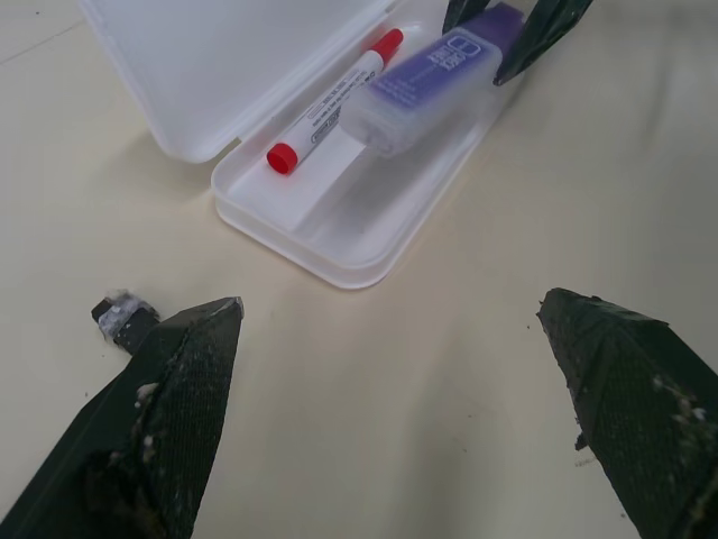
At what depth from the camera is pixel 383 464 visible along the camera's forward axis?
0.156m

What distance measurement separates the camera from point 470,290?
0.635 ft

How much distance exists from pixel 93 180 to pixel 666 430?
0.240 meters

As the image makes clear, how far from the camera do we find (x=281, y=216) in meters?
0.204

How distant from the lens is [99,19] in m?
0.143

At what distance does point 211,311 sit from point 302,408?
8.7 centimetres

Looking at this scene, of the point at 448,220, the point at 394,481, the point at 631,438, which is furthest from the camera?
the point at 448,220

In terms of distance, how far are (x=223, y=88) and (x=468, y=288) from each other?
14.0cm

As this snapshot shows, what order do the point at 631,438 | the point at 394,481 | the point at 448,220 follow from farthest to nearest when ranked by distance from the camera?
the point at 448,220 > the point at 394,481 > the point at 631,438

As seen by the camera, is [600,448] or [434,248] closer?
[600,448]

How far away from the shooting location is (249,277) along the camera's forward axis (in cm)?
19.3

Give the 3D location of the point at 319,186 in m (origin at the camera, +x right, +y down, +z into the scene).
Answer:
(-0.020, -0.040, 0.214)

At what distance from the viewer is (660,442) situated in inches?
2.53

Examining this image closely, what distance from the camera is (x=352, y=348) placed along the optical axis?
0.178 metres

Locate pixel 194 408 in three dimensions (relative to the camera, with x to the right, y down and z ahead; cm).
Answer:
(-2.7, 2.3, 7.3)

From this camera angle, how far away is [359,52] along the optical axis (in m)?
0.263

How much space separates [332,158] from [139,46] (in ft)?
0.316

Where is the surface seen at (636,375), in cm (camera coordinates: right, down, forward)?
(4.4, 1.7, 7.0)

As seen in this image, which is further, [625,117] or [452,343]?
[625,117]

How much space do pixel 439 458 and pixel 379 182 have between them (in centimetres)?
12.9

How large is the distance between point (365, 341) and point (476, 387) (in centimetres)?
4.7

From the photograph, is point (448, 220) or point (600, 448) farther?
point (448, 220)

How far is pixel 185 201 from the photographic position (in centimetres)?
21.1
